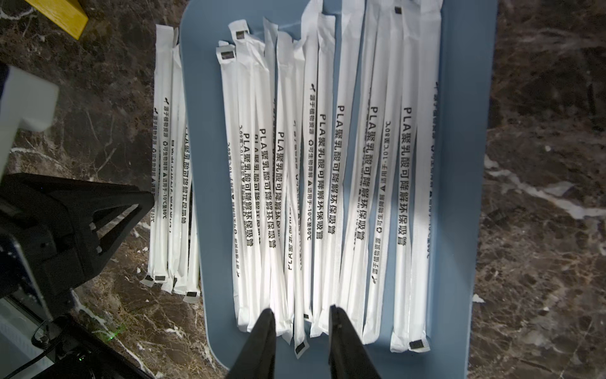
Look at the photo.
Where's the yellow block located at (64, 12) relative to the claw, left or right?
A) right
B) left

B) left

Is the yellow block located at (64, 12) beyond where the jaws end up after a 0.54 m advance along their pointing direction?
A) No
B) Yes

A) No

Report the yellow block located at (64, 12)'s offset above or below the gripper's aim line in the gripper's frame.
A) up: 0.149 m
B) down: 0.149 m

A) up: 0.149 m

